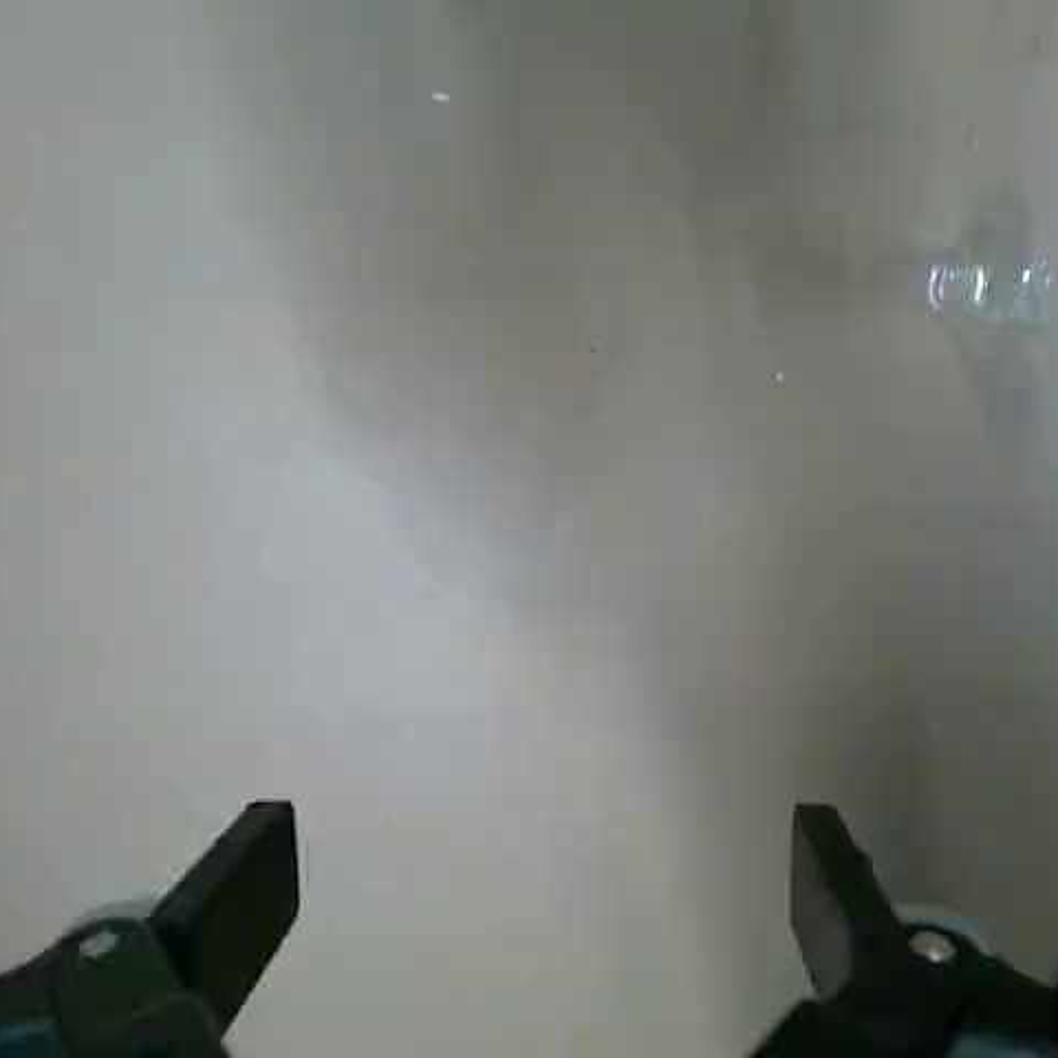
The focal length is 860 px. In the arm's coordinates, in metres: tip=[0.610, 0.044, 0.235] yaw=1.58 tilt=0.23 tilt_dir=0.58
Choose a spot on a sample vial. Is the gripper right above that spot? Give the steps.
Sample vial: pixel (1010, 289)
Going straight down, the gripper lands at: (517, 489)
Error right in the image ≈ 0.220 m
Error up in the image ≈ 0.083 m
Image right, in the arm's axes = (cos(yaw), sin(yaw)) = (cos(1.58), sin(1.58)) = (-0.009, 1.000)
Image up, in the arm's axes = (-sin(yaw), cos(yaw)) = (-1.000, -0.009)
Move = error right × image right + error up × image up = 0.220 × (-0.009, 1.000) + 0.083 × (-1.000, -0.009) = (-0.085, 0.219) m
Target = tip + move = (0.610, 0.044) + (-0.085, 0.219) = (0.525, 0.263) m
Distance to move = √((-0.085)² + 0.219²) = 0.235 m
Lined up (within 0.02 m)? 0.235 ≥ 0.02, so no
